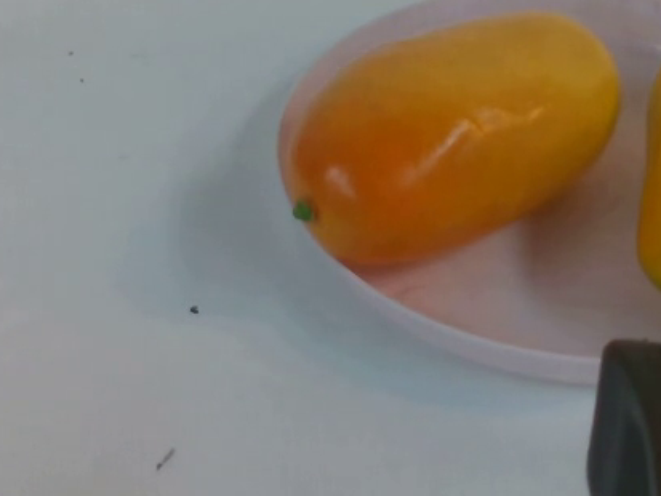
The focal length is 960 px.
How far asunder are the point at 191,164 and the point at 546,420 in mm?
155

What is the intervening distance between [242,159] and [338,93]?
79 millimetres

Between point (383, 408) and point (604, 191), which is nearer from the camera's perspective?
point (383, 408)

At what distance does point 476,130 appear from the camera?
265mm

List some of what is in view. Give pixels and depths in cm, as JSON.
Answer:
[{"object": "pink plate", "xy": [551, 292], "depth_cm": 28.8}]

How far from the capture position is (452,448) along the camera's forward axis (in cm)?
25.5

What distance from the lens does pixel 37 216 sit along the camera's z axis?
32.9 centimetres

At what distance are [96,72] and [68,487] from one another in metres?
0.190

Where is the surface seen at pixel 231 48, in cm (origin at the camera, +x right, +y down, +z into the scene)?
(-4.1, -8.2, 39.3)

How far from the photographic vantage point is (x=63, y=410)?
10.69 inches

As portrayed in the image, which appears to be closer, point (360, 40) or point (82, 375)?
point (82, 375)

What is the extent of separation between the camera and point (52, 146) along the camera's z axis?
14.00 inches

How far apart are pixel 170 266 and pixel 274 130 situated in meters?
0.073

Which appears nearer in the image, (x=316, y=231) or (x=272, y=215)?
(x=316, y=231)

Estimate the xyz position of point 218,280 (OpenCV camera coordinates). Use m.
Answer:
(-0.035, 0.010, 0.302)

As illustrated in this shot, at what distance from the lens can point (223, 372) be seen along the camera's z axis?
0.277 meters

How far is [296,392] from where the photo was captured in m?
0.270

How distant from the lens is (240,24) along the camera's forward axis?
40.5 centimetres
